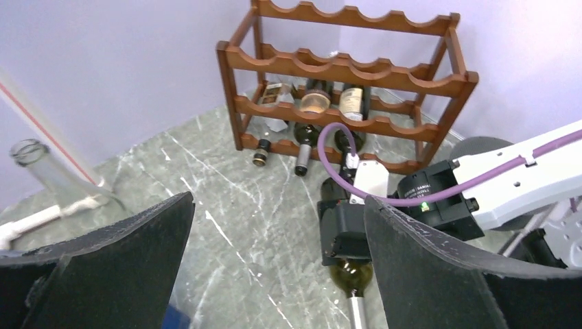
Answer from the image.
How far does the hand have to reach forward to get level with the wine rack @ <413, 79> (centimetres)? 34.4 cm or so.
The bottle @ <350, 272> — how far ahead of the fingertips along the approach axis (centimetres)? 8.9 cm forward.
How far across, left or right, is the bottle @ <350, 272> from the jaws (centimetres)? Around 10.2 cm right.
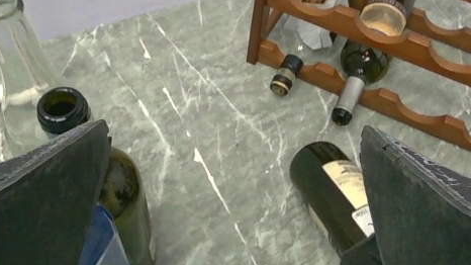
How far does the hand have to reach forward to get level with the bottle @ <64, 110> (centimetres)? 7.3 cm or so.
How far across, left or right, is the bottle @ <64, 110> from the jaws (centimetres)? Around 11.0 cm left.
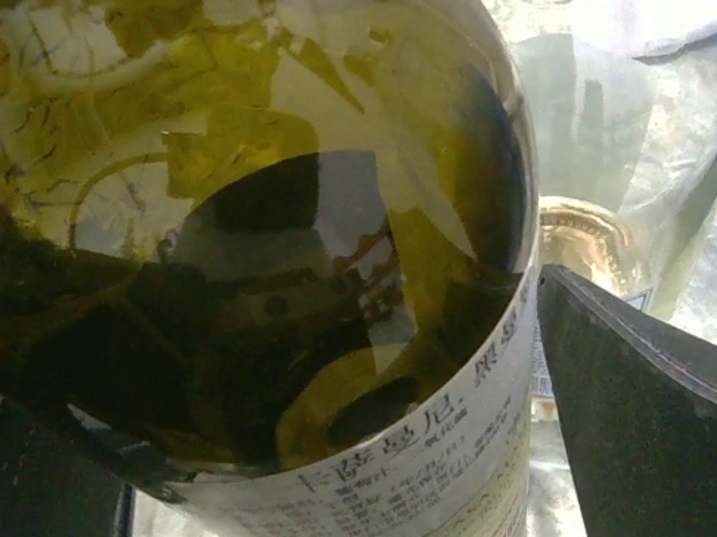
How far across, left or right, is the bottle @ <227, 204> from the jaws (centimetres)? Around 0.9 cm left.
